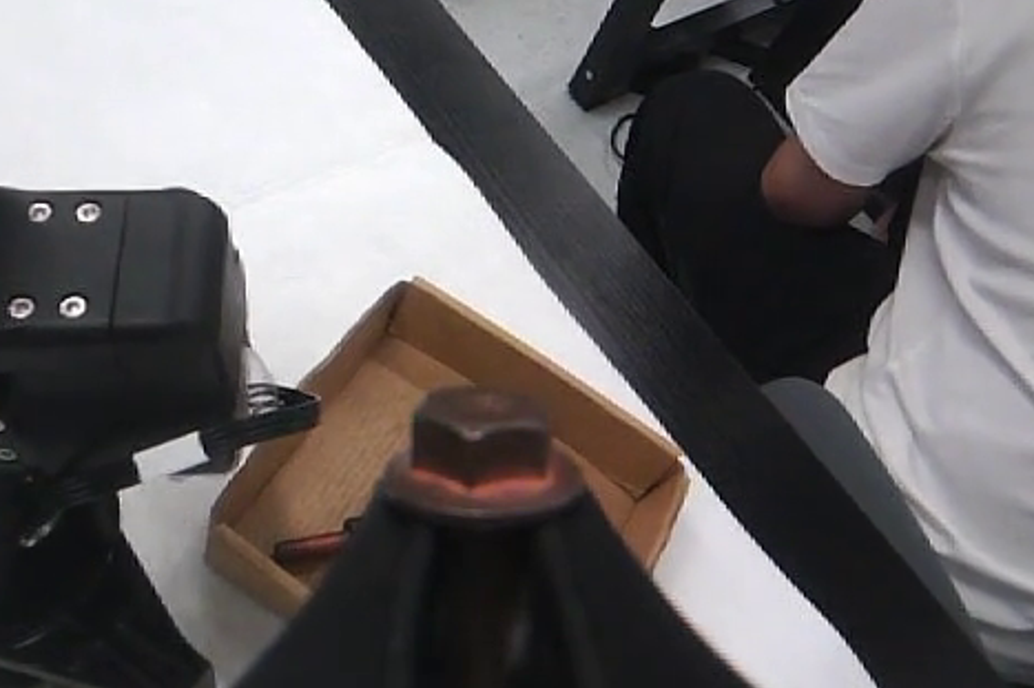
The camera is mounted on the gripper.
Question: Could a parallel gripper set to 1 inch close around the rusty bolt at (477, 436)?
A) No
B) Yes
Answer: B

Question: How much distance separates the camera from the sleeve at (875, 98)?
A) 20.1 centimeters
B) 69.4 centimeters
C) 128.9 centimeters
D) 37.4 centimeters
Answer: B

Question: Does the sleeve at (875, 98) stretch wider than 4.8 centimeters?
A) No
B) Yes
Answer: B

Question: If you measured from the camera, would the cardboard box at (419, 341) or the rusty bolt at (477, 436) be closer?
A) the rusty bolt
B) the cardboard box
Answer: A

